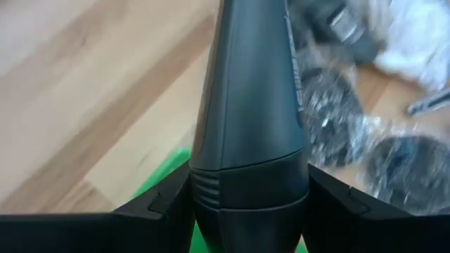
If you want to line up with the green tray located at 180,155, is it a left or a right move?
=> left
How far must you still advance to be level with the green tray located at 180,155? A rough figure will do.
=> ~9 centimetres
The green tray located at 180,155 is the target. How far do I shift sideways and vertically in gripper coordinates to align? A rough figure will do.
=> 5 centimetres to the left, 4 centimetres down
